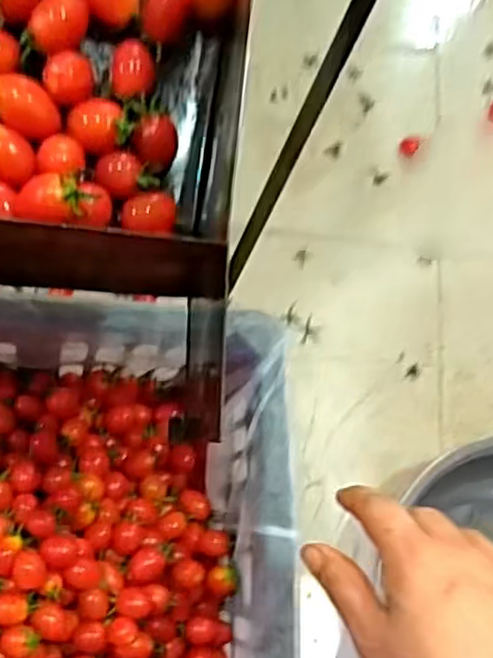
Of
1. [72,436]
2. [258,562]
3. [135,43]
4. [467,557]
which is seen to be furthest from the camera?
[72,436]

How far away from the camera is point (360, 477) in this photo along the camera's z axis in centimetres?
73.8

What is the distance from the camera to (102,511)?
0.48 meters

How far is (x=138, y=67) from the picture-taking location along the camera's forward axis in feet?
1.10

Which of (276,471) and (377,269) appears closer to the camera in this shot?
(276,471)

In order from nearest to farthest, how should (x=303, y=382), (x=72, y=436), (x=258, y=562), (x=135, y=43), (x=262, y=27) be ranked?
(x=135, y=43) → (x=258, y=562) → (x=72, y=436) → (x=303, y=382) → (x=262, y=27)

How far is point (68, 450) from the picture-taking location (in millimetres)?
510

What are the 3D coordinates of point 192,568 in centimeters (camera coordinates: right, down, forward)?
(-4.0, 18.1, 47.0)

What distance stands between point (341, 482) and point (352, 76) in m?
0.49

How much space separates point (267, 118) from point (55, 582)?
2.046ft

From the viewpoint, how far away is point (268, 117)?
33.79 inches

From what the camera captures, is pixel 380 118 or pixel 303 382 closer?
pixel 303 382

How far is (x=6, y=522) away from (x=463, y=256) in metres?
0.65

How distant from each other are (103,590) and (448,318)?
0.56 meters

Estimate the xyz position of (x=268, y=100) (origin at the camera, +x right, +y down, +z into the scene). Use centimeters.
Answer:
(1.8, -25.9, 86.4)

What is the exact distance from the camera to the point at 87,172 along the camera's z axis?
0.33 m

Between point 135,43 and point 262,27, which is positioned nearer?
point 135,43

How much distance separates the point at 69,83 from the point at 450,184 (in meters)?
0.66

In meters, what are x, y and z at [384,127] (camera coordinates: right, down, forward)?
(0.156, -0.228, 0.890)

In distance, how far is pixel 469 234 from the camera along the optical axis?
2.900 ft

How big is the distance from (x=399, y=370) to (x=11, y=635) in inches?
21.82

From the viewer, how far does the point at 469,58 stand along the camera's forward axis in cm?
95.1

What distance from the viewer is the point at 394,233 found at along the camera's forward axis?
0.86m
